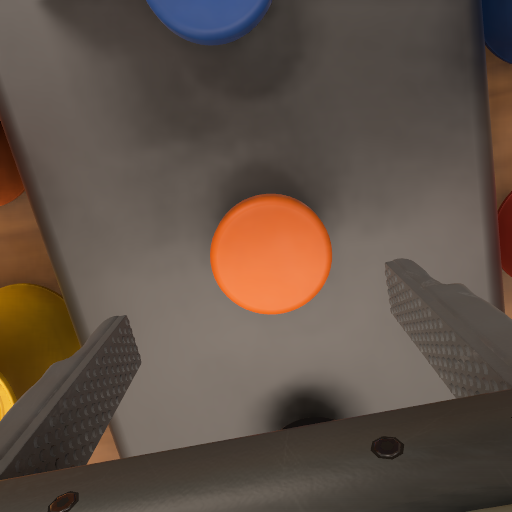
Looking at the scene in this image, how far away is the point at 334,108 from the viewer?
0.720 feet

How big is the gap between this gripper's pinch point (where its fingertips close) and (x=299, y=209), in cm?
5.3

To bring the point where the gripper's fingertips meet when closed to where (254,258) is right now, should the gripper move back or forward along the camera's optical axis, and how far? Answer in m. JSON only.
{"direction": "forward", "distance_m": 0.022}

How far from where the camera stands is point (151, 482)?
0.067 meters

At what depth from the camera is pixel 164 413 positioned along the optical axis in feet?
0.876

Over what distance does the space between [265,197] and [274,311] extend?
5.7 centimetres

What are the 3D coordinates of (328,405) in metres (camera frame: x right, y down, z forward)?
(0.045, 0.092, 0.264)

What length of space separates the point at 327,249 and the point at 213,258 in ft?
0.181

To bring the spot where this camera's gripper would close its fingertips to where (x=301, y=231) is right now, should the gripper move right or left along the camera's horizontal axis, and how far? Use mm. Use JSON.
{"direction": "right", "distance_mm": 20}

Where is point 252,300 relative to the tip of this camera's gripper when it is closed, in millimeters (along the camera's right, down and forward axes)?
(-3, -3, 28)

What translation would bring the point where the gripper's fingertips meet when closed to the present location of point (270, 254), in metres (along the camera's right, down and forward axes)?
(0.006, -0.026, 0.022)

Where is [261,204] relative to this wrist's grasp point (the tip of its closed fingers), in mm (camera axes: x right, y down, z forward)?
(1, -49, 16)

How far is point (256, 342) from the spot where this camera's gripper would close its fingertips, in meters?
0.075

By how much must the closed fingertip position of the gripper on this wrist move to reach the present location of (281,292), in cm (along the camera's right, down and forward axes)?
(1.1, -0.7, 2.7)

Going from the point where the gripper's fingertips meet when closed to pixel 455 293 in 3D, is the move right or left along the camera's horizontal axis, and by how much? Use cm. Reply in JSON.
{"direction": "right", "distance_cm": 6.1}

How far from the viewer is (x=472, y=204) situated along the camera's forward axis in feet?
0.758

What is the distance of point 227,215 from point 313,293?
2.24 inches

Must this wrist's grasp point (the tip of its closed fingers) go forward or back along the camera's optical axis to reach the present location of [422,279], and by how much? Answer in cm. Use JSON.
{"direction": "back", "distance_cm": 3.5}

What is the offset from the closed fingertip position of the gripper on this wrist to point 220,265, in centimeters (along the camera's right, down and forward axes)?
(-1.8, -2.0, 2.3)

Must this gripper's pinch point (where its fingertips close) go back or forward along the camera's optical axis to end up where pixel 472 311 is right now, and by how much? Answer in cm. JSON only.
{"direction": "back", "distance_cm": 6.6}
